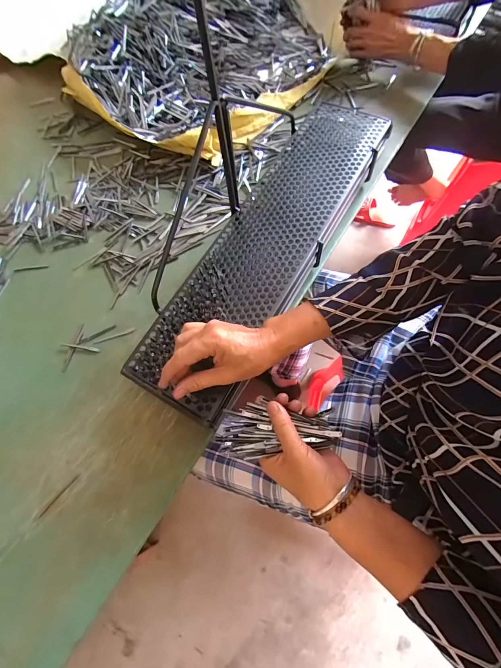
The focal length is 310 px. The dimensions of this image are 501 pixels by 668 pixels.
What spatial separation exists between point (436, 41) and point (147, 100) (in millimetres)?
594

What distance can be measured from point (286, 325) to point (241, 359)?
6.4 cm

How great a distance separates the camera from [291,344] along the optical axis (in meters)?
0.341

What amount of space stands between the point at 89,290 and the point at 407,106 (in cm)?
76.0

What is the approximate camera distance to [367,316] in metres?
0.341

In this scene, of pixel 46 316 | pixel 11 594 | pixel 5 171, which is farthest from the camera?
pixel 5 171

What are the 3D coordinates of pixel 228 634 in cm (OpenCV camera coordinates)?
(-5.9, 80.7, 83.5)

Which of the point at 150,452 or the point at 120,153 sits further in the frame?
the point at 120,153

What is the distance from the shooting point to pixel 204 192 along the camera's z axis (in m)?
0.611

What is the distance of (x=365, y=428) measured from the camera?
439mm

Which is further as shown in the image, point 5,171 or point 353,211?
point 5,171

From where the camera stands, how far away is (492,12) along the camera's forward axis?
687mm

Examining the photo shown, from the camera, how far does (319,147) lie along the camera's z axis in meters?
0.539

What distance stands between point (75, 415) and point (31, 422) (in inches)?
2.75

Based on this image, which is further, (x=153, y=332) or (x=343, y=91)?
(x=343, y=91)

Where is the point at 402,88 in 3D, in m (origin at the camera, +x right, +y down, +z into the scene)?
(0.342, -0.553, 0.700)

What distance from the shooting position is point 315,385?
3.057ft

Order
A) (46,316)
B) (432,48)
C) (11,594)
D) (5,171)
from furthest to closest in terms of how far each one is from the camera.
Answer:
1. (5,171)
2. (432,48)
3. (46,316)
4. (11,594)

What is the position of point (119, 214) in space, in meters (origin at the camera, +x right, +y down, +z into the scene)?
(-0.255, -0.233, 0.606)

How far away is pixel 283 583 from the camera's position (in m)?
0.868

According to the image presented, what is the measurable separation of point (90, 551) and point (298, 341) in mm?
367

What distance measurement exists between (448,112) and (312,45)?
37.2cm

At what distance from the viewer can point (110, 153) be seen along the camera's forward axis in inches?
26.91
